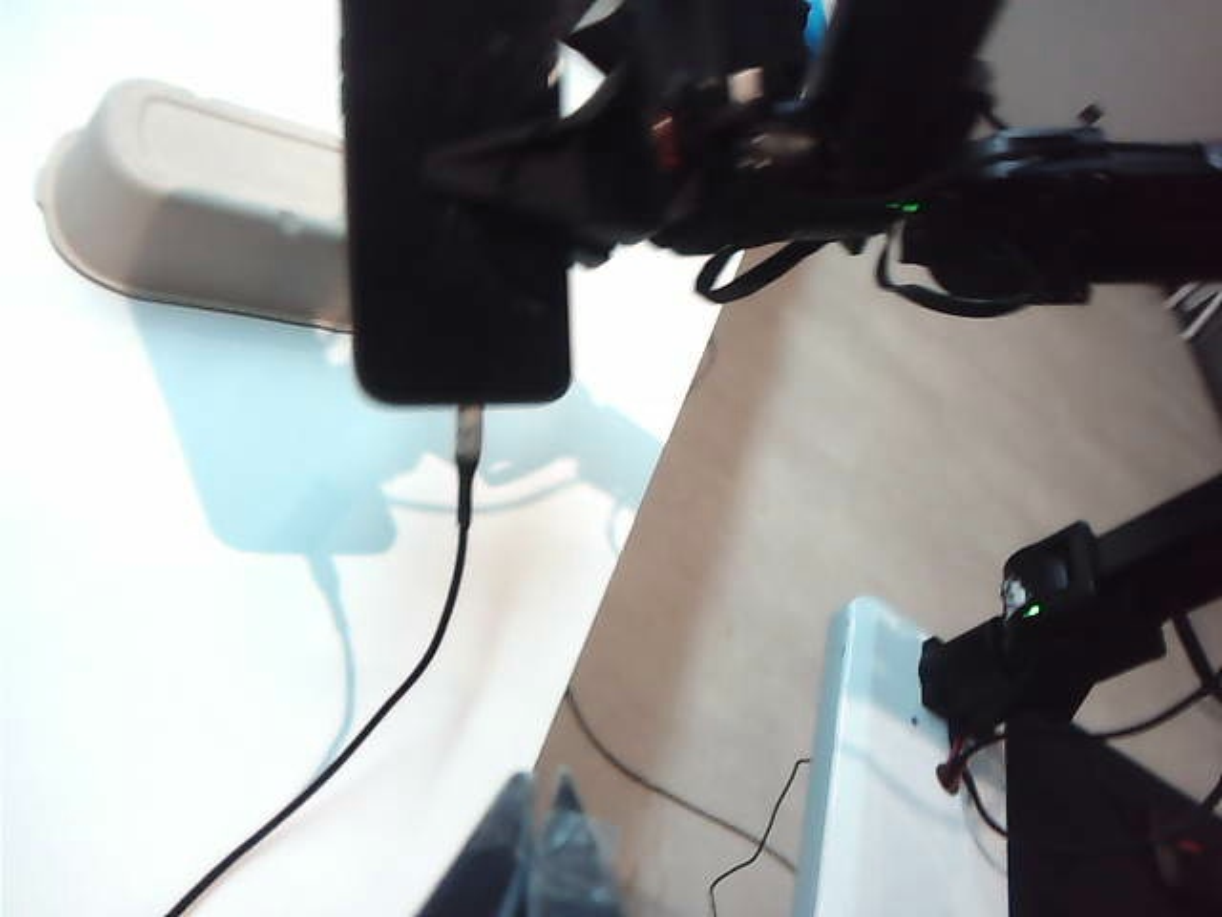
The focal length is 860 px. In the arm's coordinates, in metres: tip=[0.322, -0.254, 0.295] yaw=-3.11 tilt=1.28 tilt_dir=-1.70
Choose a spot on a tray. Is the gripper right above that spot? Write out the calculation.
Tray: at (180, 203)
Going straight down, the gripper lands: below the image
Gap right in the image ≈ -0.115 m
Gap up in the image ≈ 0.304 m
Image right, in the arm's axes = (cos(yaw), sin(yaw)) = (cos(-3.11), sin(-3.11)) = (-1.000, -0.032)
Image up, in the arm's axes = (-sin(yaw), cos(yaw)) = (0.032, -1.000)
Move = gap right × image right + gap up × image up = -0.115 × (-1.000, -0.032) + 0.304 × (0.032, -1.000) = (0.125, -0.300) m
Target = tip + move = (0.322, -0.254) + (0.125, -0.300) = (0.447, -0.554) m
Distance to move = √(0.125² + (-0.300)²) = 0.325 m
Lined up (within 0.02 m)? 0.325 ≥ 0.02, so no
